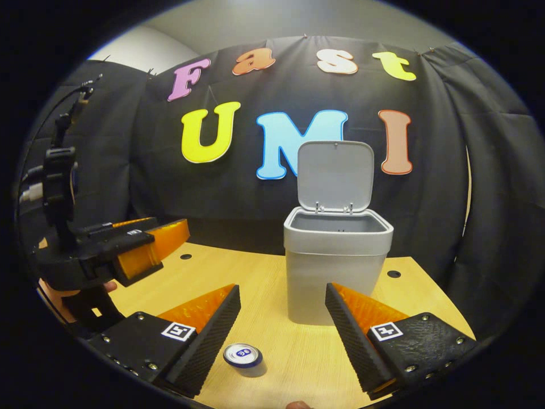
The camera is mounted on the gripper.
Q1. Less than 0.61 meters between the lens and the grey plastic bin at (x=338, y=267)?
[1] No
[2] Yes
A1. 2

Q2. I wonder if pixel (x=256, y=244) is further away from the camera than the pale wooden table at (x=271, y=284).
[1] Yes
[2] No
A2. 1

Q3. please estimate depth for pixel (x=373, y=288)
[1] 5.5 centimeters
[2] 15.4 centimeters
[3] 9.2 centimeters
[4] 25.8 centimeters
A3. 4

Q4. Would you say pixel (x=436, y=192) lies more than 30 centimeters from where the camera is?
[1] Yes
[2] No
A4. 1

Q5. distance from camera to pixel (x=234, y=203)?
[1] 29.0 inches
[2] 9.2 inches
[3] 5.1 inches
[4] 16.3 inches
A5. 1

